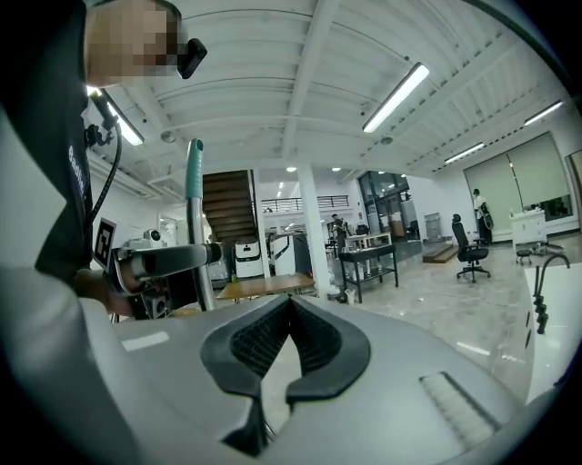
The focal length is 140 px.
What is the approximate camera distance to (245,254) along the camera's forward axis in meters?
2.871

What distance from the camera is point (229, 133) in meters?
1.746

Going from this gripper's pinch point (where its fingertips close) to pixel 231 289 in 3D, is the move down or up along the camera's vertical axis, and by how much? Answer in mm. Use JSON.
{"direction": "down", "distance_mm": 675}

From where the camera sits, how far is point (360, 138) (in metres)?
2.156

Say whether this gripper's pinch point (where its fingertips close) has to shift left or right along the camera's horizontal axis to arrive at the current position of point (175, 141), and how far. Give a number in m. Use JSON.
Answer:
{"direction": "left", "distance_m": 1.588}

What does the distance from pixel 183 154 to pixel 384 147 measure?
12.031ft

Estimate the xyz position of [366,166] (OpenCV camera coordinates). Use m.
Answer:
(1.730, -1.378, 2.786)

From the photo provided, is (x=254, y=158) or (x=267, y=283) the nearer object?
(x=267, y=283)

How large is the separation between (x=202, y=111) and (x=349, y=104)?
1.927 m

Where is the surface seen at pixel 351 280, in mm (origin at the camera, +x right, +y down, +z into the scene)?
(1064, 949, 2239)

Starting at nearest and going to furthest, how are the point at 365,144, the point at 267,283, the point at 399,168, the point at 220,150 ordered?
1. the point at 267,283
2. the point at 220,150
3. the point at 365,144
4. the point at 399,168

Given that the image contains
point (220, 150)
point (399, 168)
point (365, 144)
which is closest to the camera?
point (220, 150)

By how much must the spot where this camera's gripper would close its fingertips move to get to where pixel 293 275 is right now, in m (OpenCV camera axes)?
(0.033, 0.618, 1.717)

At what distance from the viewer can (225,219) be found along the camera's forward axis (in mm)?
3490

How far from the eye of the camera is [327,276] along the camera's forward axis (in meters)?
2.214

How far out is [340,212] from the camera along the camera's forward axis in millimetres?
6268

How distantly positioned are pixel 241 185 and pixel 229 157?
793 mm

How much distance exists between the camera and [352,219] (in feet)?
21.005

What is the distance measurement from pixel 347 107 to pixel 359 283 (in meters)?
2.655

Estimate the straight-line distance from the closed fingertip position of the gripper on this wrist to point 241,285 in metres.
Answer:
1.716

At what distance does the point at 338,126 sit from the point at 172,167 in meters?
2.997

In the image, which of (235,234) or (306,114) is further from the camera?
(235,234)

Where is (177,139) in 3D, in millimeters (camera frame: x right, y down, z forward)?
(-1608, -1239, 1424)

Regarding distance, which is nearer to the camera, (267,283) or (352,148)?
(267,283)

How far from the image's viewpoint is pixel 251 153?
224.6 cm

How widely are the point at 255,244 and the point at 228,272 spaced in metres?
0.899

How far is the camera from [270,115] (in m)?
1.363
